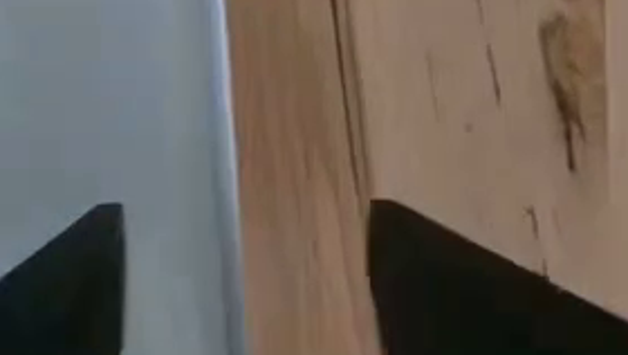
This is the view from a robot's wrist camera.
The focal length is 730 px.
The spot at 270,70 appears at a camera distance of 0.139 m.
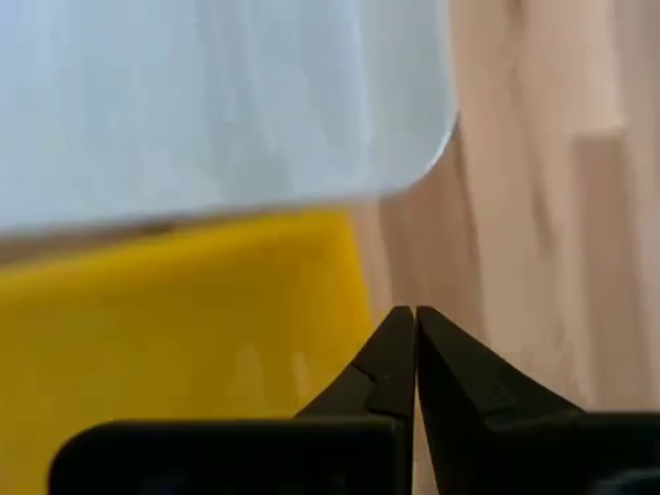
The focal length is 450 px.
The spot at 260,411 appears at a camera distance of 0.203 m.
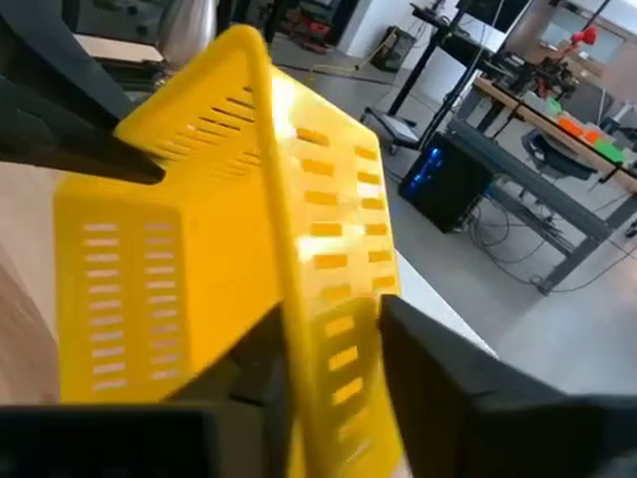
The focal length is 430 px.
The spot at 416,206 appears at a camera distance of 2.852 m.
